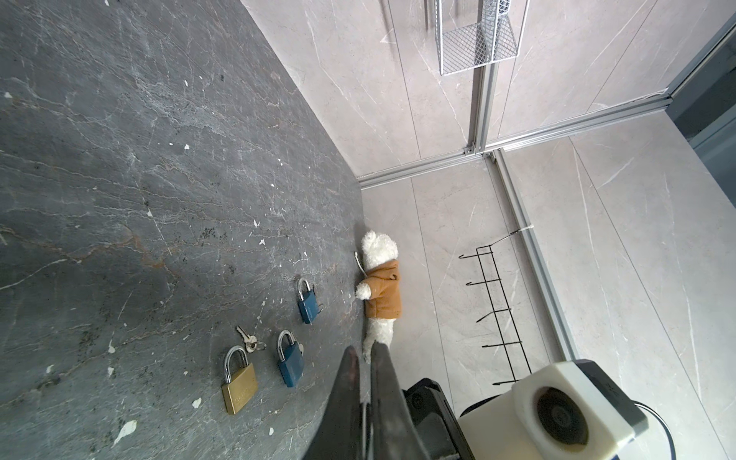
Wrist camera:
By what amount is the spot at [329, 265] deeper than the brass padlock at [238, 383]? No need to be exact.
28 centimetres

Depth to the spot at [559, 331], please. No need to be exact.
63 centimetres

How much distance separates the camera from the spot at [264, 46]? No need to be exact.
45 centimetres

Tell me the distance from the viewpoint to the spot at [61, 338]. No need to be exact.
15 centimetres

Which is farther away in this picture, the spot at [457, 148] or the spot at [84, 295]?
The spot at [457, 148]

